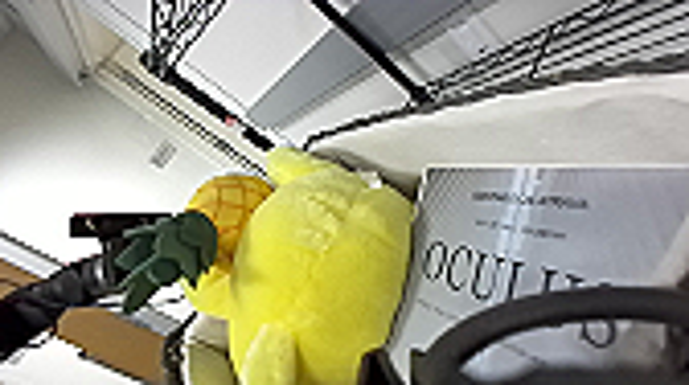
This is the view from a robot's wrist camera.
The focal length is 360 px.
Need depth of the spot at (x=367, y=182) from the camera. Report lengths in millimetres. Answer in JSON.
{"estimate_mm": 310}

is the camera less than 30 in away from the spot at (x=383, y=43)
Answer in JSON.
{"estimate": true}

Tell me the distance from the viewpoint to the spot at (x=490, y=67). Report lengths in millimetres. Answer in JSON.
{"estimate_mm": 432}

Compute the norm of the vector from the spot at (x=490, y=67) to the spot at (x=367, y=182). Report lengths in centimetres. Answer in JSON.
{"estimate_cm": 24.7}

